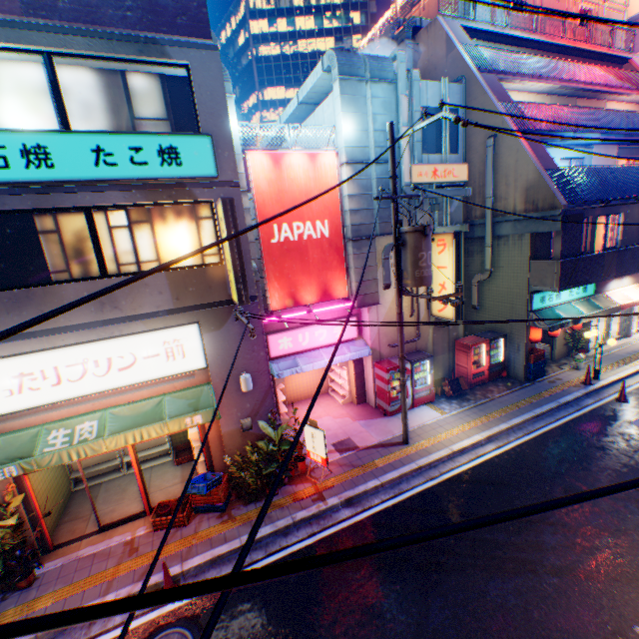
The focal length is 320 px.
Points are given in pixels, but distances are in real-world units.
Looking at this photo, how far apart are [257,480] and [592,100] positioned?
89.4ft

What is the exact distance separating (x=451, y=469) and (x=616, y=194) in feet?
43.7

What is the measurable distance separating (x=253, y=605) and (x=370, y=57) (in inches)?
611

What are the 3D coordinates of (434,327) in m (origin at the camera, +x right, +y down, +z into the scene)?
(5.11, 0.38, 14.15)

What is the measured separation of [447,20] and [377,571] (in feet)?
73.3

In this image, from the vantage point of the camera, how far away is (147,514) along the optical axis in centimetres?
919

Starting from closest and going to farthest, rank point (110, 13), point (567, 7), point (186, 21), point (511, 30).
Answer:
point (110, 13)
point (186, 21)
point (511, 30)
point (567, 7)

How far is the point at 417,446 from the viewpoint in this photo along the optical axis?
35.5ft

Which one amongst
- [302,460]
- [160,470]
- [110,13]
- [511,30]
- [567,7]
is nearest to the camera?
[110,13]

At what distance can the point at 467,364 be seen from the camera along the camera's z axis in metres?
14.2

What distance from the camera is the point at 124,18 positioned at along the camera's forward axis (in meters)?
6.76

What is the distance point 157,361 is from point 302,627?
6.60 metres

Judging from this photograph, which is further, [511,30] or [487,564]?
[511,30]

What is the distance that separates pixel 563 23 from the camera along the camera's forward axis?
60.3 ft

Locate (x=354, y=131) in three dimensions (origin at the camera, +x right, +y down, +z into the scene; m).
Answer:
(1.18, -6.26, 10.63)

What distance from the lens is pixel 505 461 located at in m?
10.0

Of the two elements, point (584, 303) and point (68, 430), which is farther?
point (584, 303)

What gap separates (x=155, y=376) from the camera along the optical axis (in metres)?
8.36

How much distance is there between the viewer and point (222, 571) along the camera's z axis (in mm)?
7523

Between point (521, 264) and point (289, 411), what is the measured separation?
11785 millimetres

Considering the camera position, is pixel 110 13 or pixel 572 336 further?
pixel 572 336

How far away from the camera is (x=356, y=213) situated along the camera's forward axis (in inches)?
440

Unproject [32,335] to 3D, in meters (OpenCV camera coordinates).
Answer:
(-6.38, 0.37, 7.10)
